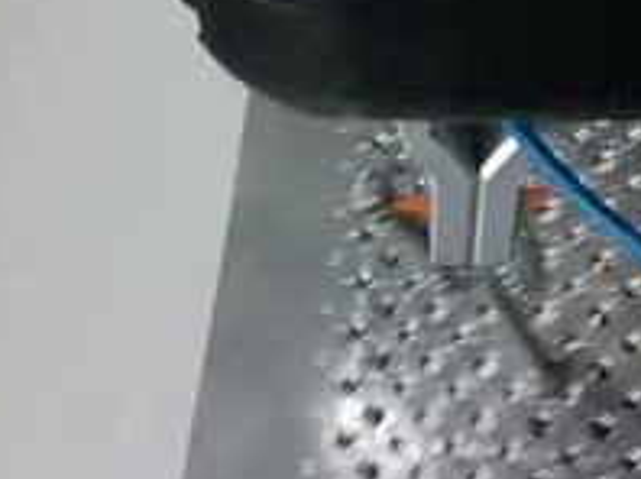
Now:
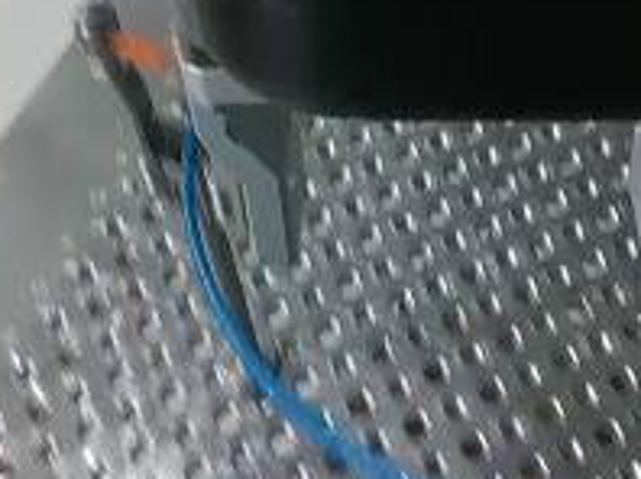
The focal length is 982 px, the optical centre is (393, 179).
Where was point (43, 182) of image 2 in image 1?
[281, 257]
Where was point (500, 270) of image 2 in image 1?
out of view
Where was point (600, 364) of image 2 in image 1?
out of view
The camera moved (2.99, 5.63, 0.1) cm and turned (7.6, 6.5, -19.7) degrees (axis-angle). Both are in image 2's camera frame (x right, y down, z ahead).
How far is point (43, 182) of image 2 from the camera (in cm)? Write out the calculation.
Match in image 1: (281, 257)
Lens distortion: small
Without the rotation = (281, 257) rotated by (-7.6, -6.5, 19.7) degrees = (122, 327)
Disparity in y = 327 − 182 = 145 px
Pixels from centre = 327 − 179 = 148 px
Depth = (focal length × move down − pixels from centre × move ahead) ÷ disparity = (982 × 5.63 − 148 × 0.1) ÷ 145 = (5528.66 − 14.8) ÷ 145 = 5513.86 ÷ 145 = 38.0 cm
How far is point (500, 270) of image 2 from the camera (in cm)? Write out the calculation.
Match in image 1: out of view, so can't triangulate
Estimated depth ≈ 36.2 cm
